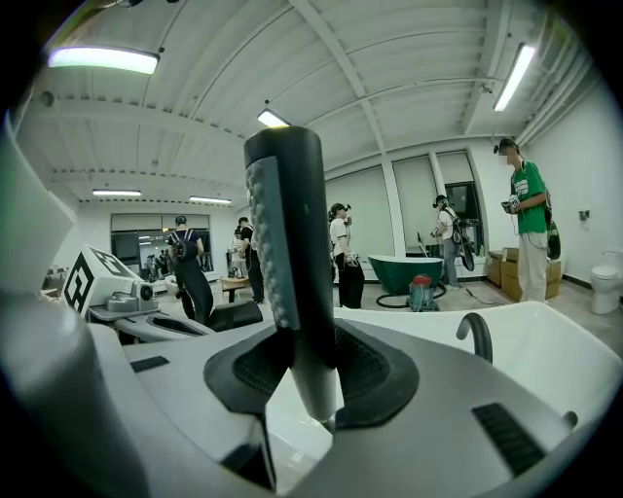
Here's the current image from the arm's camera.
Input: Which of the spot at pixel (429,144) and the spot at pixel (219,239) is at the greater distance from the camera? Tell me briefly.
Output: It would be the spot at pixel (219,239).
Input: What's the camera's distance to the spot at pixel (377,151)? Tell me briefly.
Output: It's 2.54 m away.
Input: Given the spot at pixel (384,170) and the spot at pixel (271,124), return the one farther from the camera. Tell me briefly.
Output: Probably the spot at pixel (384,170).
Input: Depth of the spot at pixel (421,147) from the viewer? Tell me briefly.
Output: About 2.23 m.
